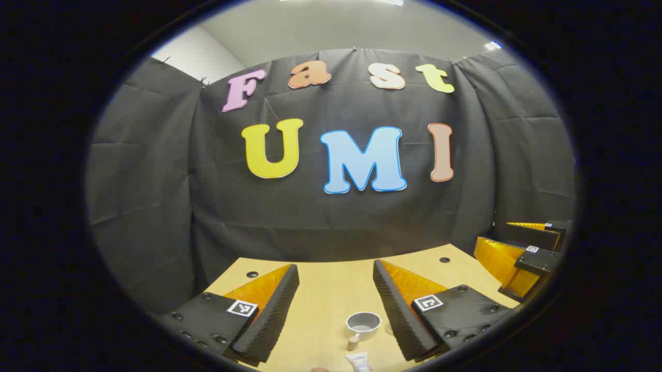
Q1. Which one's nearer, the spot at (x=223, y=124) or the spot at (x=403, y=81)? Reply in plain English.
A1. Out of the spot at (x=223, y=124) and the spot at (x=403, y=81), closest to the camera is the spot at (x=403, y=81).

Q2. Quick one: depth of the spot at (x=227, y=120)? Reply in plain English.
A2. Measured from the camera, the spot at (x=227, y=120) is 606 mm away.

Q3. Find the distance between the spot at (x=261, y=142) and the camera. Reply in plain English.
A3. The camera depth at the spot at (x=261, y=142) is 604 mm.

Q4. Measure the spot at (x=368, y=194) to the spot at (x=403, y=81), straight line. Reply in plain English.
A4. The real-world distance between the spot at (x=368, y=194) and the spot at (x=403, y=81) is approximately 596 mm.

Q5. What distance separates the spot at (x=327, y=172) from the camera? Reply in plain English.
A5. Along the camera's viewing axis, the spot at (x=327, y=172) is 618 mm out.

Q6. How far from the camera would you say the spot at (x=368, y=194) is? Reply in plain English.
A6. The spot at (x=368, y=194) appears at a camera distance of 620 mm.

